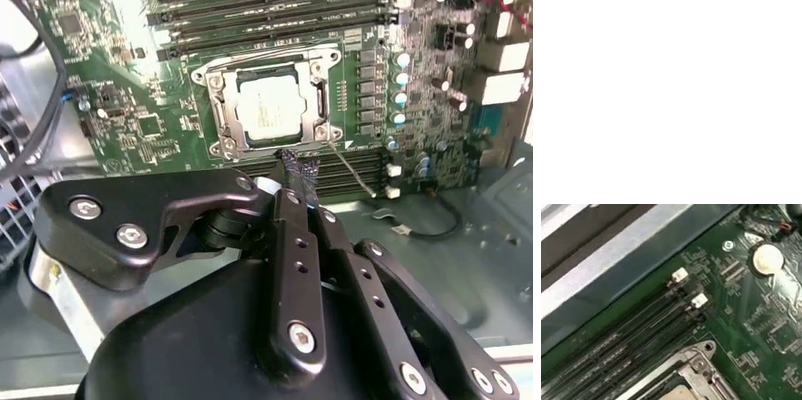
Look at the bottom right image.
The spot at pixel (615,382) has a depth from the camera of 10 inches.
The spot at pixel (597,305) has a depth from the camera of 9 inches.
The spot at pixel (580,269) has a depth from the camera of 4 inches.
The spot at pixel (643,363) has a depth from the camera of 10 inches.
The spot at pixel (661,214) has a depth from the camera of 4 inches.
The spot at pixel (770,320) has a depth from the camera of 10 inches.
